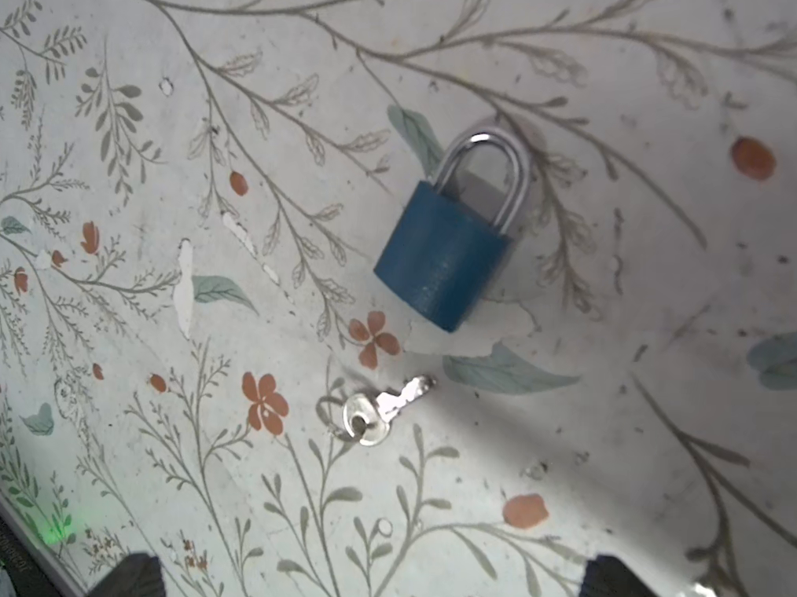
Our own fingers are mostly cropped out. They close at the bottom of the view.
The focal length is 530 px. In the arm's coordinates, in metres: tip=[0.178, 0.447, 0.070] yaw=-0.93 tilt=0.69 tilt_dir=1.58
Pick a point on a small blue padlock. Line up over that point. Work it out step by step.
Small blue padlock: at (444, 250)
Where the gripper would land: (469, 487)
Gap right in the picture ≈ -0.001 m
Gap up in the picture ≈ 0.056 m
Picture right, in the arm's axes = (cos(yaw), sin(yaw)) = (cos(-0.93), sin(-0.93)) = (0.598, -0.802)
Picture up, in the arm's axes = (-sin(yaw), cos(yaw)) = (0.802, 0.598)
Move = gap right × picture right + gap up × picture up = -0.001 × (0.598, -0.802) + 0.056 × (0.802, 0.598) = (0.044, 0.034) m
Target = tip + move = (0.178, 0.447) + (0.044, 0.034) = (0.222, 0.481) m
Distance to move = √(0.044² + 0.034²) = 0.056 m
Lined up before moving (within 0.02 m)? 0.056 ≥ 0.02, so no
